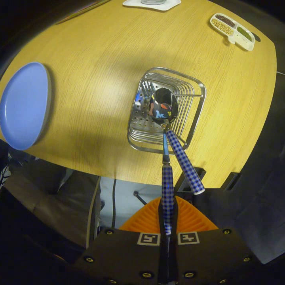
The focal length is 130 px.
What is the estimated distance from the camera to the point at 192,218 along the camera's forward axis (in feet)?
0.260

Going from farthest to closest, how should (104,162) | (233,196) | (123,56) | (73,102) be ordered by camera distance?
(233,196), (104,162), (73,102), (123,56)

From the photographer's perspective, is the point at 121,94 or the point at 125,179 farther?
the point at 125,179

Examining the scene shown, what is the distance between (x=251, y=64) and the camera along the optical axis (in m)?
0.189

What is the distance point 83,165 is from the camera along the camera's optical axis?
27.0cm

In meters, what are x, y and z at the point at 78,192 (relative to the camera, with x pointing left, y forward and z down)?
(0.282, 0.464, 0.229)

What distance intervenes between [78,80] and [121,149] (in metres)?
0.184

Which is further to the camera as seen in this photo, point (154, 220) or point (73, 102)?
point (73, 102)

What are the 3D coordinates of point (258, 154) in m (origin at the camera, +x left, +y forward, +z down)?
(-0.372, 0.299, 0.041)

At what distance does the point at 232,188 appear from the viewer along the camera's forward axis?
334 millimetres

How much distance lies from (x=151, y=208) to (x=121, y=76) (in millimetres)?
234

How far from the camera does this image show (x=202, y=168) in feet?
0.997

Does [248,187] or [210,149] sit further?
[248,187]

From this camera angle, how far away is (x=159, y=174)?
0.302m

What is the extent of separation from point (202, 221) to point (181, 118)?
0.219m

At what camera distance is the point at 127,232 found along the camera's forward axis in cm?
6.4

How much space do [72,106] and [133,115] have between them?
4.88 inches

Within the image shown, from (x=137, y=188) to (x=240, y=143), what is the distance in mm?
1104

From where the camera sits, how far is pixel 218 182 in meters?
0.342

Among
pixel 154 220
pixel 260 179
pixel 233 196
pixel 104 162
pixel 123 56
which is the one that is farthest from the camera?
pixel 233 196

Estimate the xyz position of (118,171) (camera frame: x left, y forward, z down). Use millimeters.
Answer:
(56, 285, 73)

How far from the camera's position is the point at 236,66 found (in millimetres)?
198

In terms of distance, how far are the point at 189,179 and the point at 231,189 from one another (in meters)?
0.355
